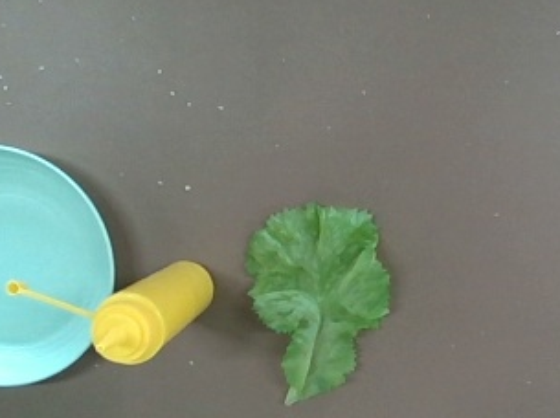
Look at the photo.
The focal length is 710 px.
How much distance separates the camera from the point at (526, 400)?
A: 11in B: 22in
B
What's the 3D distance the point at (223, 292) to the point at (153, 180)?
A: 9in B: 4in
B
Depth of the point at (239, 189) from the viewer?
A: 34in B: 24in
B
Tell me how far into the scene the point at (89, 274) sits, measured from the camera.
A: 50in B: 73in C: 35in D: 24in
D
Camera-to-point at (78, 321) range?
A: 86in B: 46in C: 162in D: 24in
D
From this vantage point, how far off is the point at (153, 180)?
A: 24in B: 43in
A
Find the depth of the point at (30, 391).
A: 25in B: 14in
A
